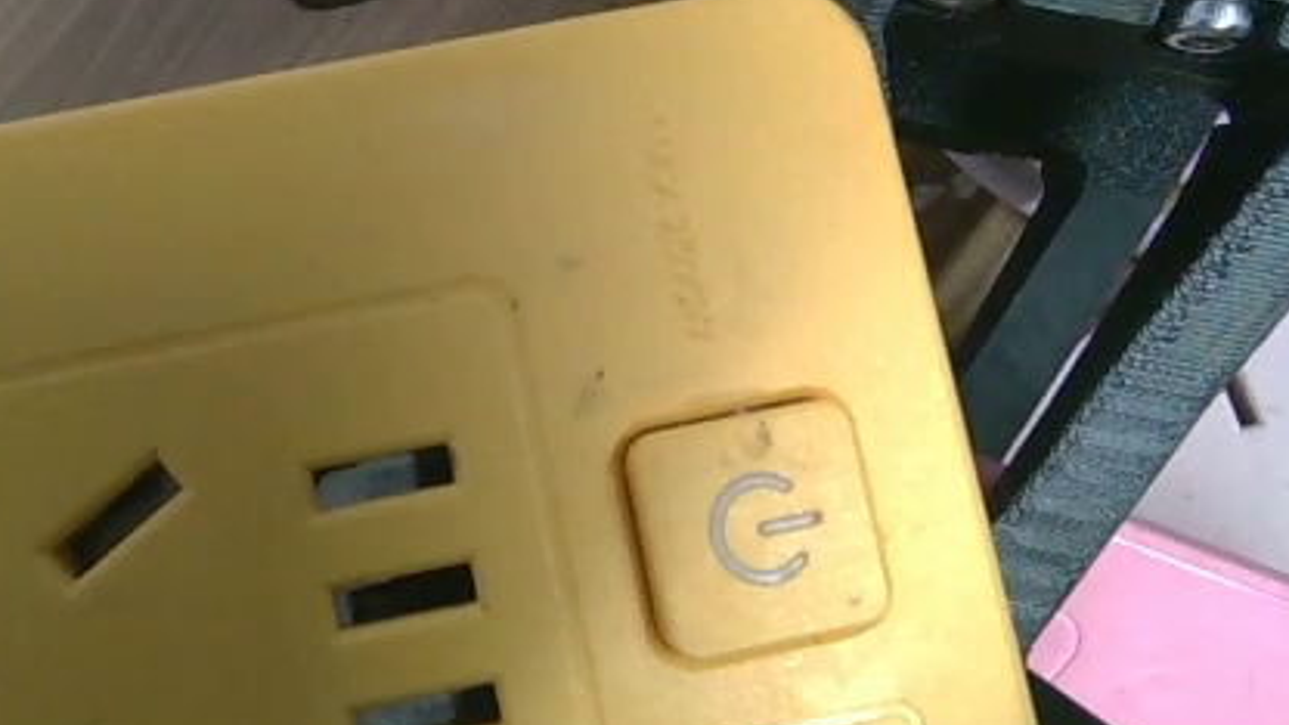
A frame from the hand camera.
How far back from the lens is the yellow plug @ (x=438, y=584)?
0.07 metres

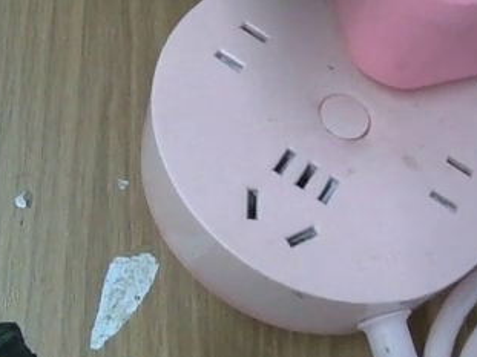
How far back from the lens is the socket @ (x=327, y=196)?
0.15 metres

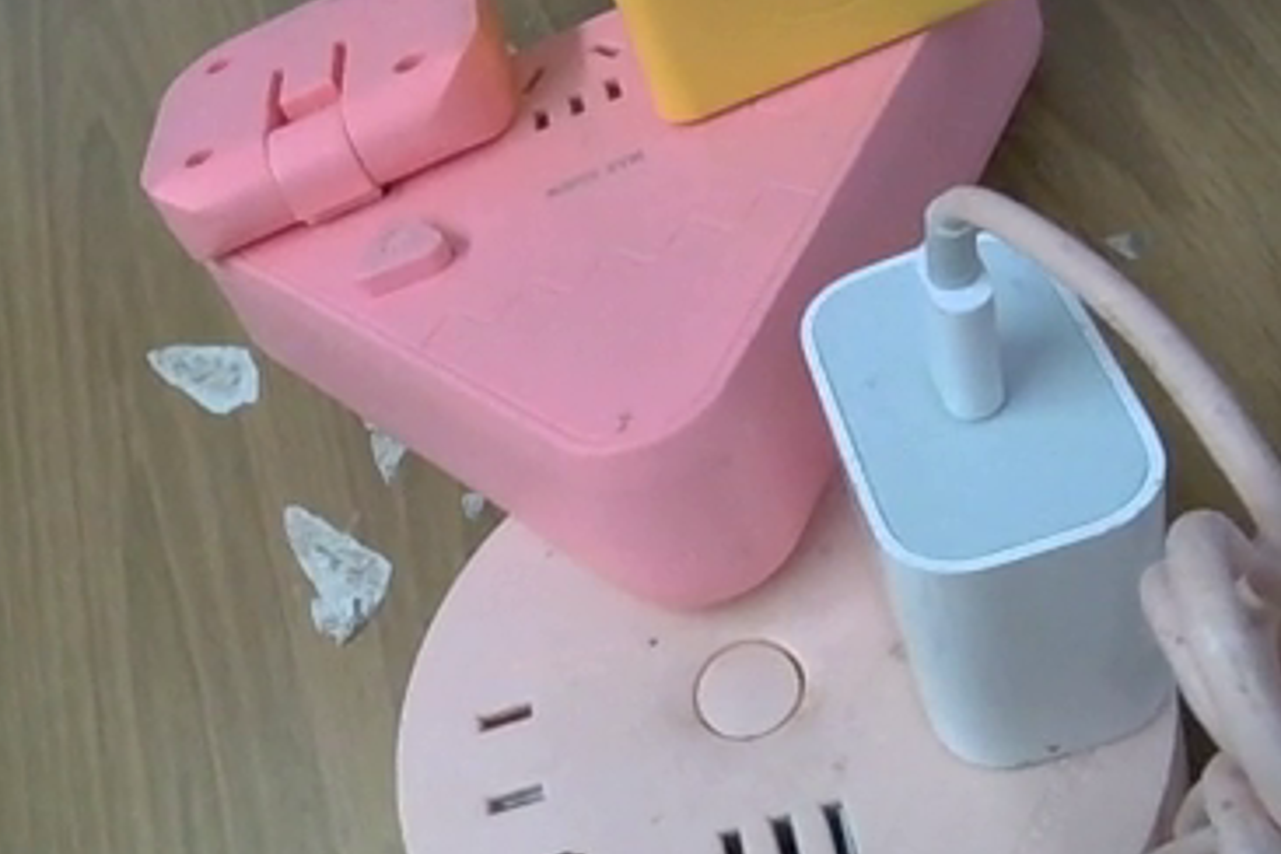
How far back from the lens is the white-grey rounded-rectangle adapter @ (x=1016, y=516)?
0.13 metres

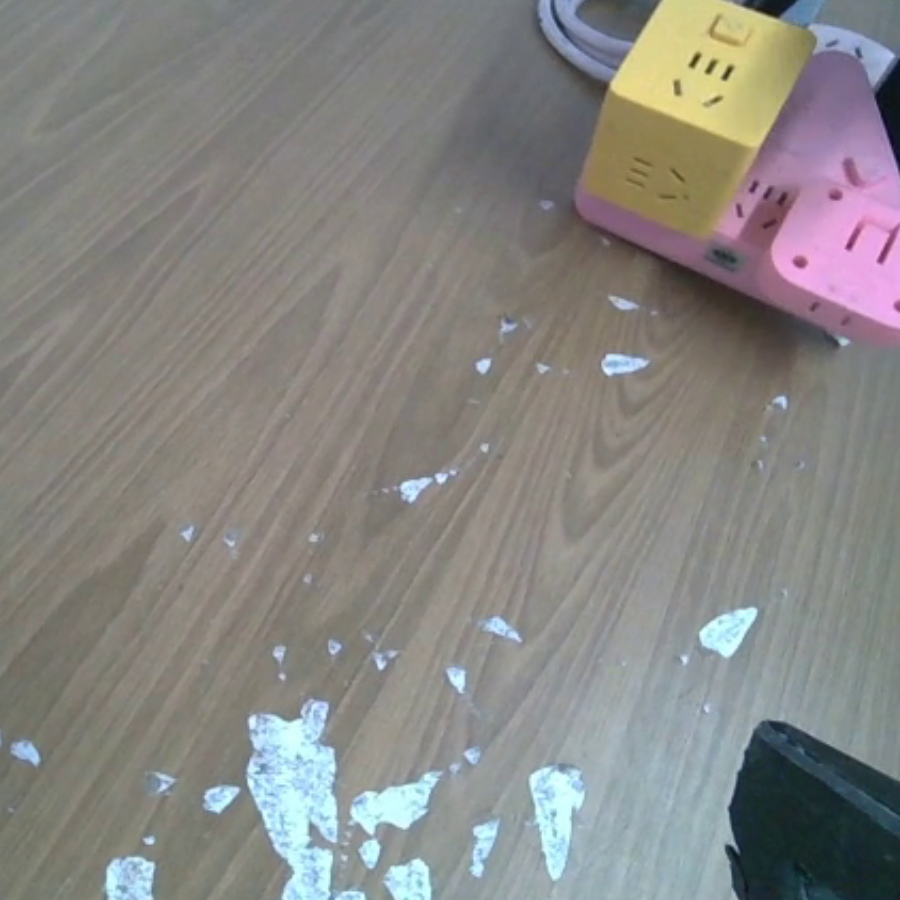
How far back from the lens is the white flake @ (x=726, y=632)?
0.30 metres

